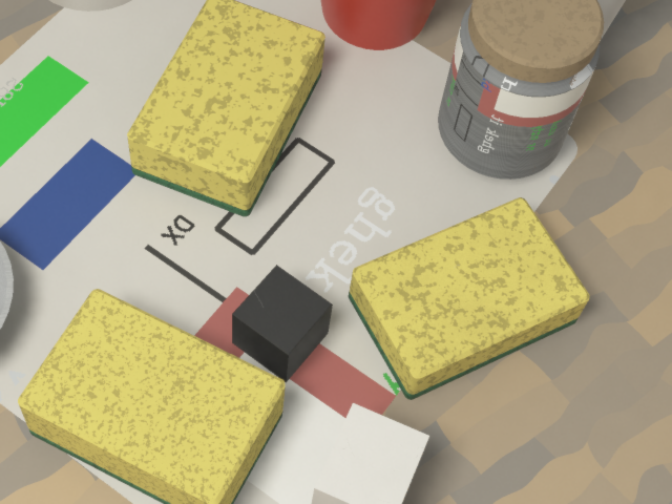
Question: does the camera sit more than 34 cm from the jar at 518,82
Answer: yep

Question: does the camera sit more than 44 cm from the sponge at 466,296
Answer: yep

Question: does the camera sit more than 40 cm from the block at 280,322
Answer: yep

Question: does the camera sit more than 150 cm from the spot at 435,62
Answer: nope

